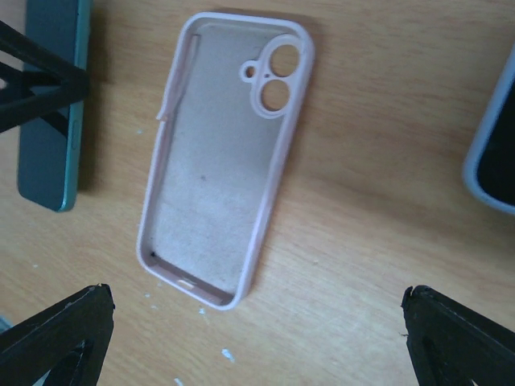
[request] What lateral and vertical jog brings the TCP onto the line toward the pale phone case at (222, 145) in cm? A rough figure will do.
[reply] left 2 centimeters, up 2 centimeters
[request] How much more must the gripper move forward for its fingers to be level with the pale phone case?
[A] 6 centimeters [B] 10 centimeters
[reply] [B] 10 centimeters
